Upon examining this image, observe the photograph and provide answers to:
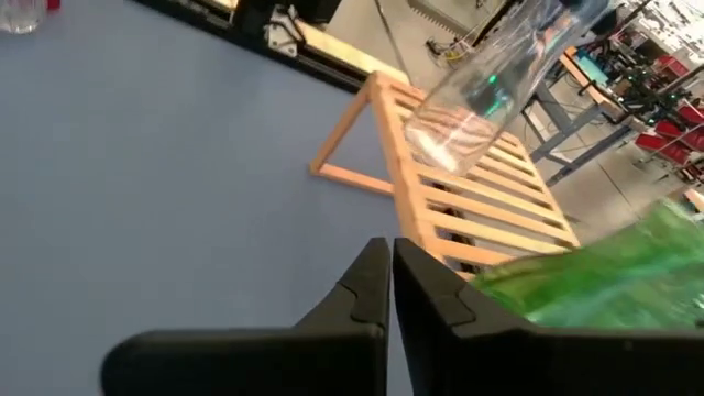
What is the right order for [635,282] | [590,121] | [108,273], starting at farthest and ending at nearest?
1. [590,121]
2. [108,273]
3. [635,282]

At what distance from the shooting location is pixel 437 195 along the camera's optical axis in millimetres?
312

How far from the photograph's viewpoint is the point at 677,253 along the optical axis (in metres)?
0.173

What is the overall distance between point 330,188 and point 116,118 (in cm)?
26.4

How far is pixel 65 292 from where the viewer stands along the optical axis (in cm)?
27.3

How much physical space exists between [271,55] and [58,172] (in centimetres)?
38.0

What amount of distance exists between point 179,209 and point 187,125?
12.1cm

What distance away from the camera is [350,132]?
0.606m

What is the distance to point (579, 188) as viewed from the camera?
3.192 metres

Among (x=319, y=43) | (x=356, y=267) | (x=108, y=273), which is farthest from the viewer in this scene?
(x=319, y=43)

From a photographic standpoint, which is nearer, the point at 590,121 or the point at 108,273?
the point at 108,273

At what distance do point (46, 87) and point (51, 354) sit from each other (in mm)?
268

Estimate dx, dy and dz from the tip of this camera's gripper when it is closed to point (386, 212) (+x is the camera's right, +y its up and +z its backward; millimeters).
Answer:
(42, -8, -424)

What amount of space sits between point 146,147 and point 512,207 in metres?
0.394

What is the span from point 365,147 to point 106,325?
0.432 meters

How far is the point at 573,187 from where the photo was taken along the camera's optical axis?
3.150 metres

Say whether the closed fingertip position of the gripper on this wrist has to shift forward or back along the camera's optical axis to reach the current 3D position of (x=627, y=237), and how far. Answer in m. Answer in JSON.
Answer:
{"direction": "forward", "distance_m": 0.078}

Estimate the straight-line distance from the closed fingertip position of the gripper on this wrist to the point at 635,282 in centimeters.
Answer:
16.1

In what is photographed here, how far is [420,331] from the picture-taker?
2.88 inches

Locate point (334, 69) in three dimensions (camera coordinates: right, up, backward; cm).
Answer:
(-3.0, 23.4, -67.5)

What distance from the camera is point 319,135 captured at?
556mm

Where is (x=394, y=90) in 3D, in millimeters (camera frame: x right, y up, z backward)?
(47, 113, -393)

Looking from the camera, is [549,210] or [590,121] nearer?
[549,210]

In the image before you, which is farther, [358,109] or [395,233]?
[395,233]

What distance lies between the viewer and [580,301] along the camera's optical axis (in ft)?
0.658

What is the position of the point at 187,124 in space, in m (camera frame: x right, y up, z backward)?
(-0.197, 0.084, -0.431)

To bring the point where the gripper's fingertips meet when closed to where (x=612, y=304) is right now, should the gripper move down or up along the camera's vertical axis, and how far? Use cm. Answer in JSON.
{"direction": "down", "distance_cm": 4.1}
